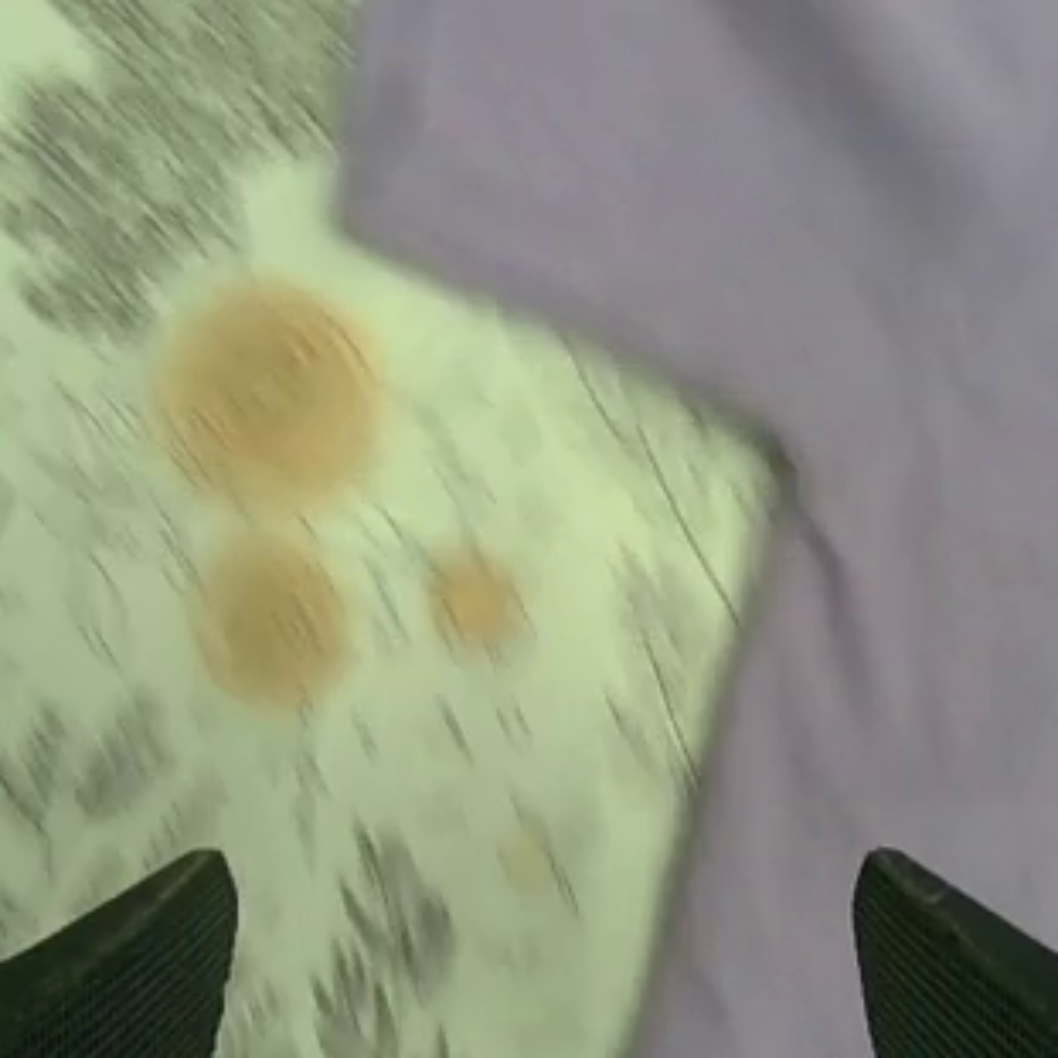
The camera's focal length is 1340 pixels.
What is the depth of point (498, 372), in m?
0.252
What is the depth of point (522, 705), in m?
0.253
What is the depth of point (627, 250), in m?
0.254
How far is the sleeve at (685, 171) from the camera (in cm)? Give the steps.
Physical size ≈ 13.4 cm
Opposite edges: (348, 171), (1039, 171)
Apparent size = 1039 - 348 = 691 px
Distance = focal length × physical size / apparent size = 1340 × 13.4 / 691 = 26.0 cm
